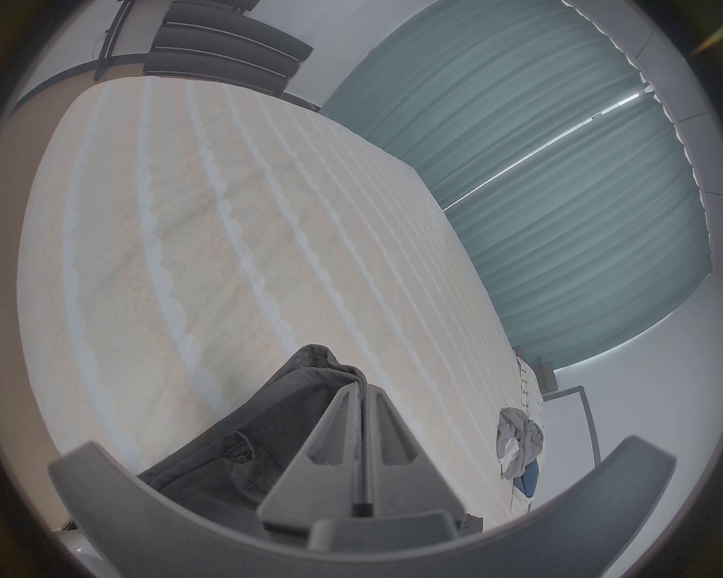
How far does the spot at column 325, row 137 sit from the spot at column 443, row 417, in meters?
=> 0.643 m
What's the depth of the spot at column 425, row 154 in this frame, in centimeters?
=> 128.2 cm
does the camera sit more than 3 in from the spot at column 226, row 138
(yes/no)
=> yes
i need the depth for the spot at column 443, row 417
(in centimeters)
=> 27.6 cm
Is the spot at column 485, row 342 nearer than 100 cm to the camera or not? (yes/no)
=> yes
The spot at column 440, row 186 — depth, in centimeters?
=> 131.6 cm
